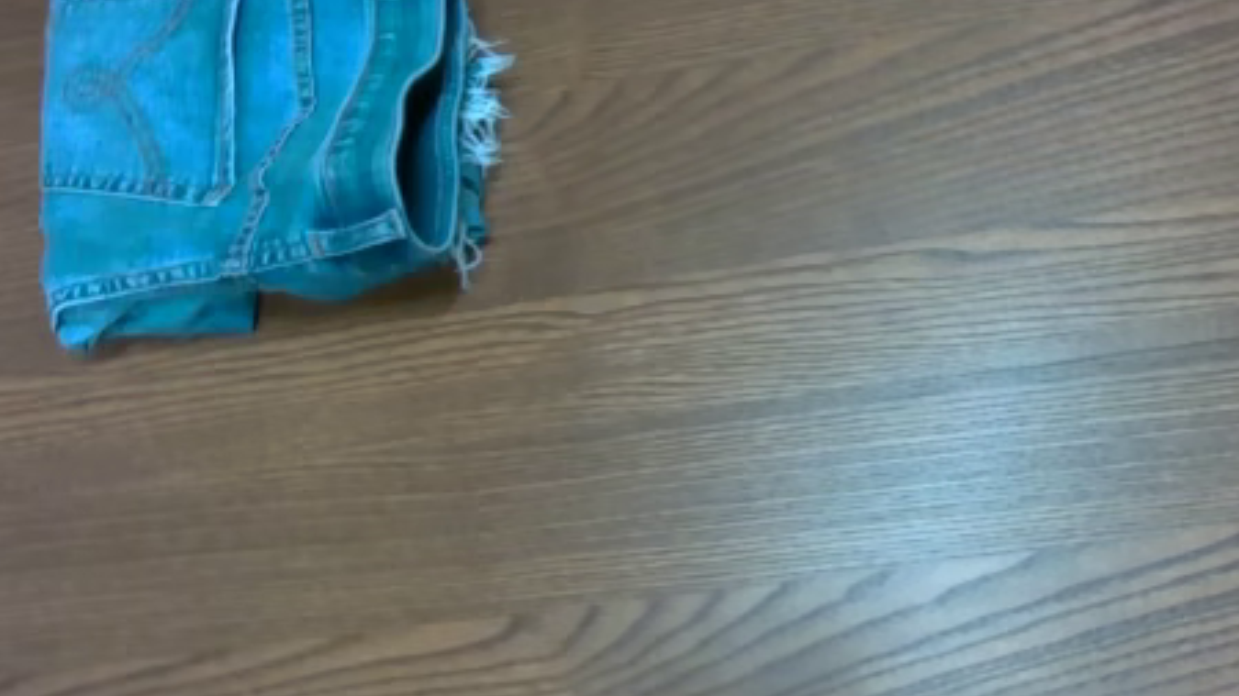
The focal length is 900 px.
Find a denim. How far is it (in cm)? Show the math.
Pixel: (268, 114)
Edges: (42, 156), (494, 156)
Span in the image = 494 - 42 = 452 px
Real span ≈ 23.5 cm
Depth = focal length × real span / span in the image = 900 × 23.5 / 452 = 46.8 cm
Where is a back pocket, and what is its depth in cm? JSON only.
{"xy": [141, 37], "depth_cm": 45.9}
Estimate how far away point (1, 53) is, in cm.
53.8
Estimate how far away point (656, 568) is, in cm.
43.7
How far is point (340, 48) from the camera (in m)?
0.442
